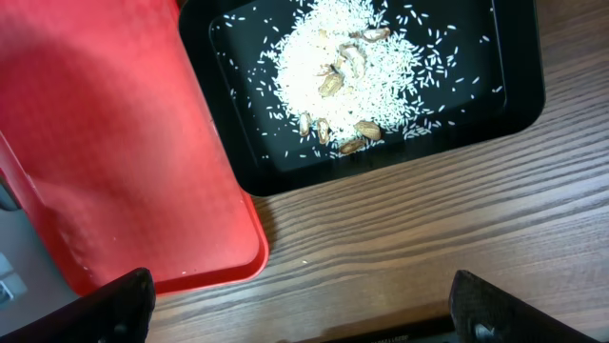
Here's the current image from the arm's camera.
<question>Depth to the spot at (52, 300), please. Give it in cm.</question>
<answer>39.9 cm</answer>
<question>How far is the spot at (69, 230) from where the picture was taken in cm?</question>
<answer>40.5 cm</answer>
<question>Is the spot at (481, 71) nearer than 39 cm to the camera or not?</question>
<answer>yes</answer>
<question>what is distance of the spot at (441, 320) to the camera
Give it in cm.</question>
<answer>36.0 cm</answer>
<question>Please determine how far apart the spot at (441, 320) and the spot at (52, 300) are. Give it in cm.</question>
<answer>49.0 cm</answer>
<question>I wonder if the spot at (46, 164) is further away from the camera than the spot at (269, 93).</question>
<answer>yes</answer>
